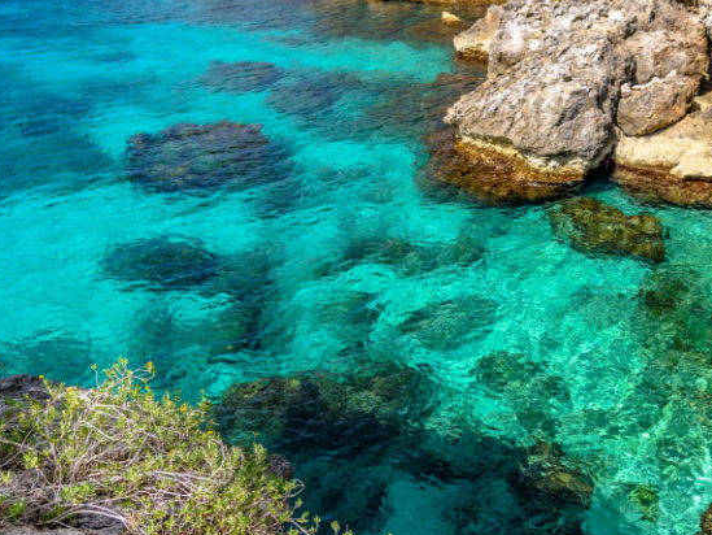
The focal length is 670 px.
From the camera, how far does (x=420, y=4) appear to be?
131ft

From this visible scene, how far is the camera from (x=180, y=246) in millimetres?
17610

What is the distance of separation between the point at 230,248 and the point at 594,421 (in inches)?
394

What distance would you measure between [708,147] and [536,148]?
485 centimetres

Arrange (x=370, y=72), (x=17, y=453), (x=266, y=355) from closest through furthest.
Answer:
(x=17, y=453) → (x=266, y=355) → (x=370, y=72)

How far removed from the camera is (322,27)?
3595 centimetres

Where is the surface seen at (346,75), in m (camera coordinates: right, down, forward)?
(-0.22, -8.03, 28.82)

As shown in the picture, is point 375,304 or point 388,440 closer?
point 388,440

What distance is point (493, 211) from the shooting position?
59.4ft

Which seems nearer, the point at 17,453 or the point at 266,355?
the point at 17,453

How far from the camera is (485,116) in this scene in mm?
19871

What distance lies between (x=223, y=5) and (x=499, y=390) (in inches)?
1427

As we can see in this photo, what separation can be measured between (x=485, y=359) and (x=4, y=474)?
8956 mm

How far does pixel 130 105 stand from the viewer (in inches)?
1053

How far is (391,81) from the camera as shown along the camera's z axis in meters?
27.8

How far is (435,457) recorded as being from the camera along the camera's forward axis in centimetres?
1103

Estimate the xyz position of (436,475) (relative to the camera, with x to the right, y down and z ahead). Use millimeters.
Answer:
(1343, 3383, 10691)

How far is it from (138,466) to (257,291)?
9032 mm

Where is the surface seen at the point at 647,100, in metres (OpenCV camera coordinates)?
(8.63, -4.89, 19.04)

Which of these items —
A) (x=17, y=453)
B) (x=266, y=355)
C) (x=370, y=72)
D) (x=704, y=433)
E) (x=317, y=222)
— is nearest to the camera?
(x=17, y=453)

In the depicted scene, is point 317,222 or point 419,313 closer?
point 419,313

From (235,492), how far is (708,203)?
608 inches

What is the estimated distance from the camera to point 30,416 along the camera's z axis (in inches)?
282
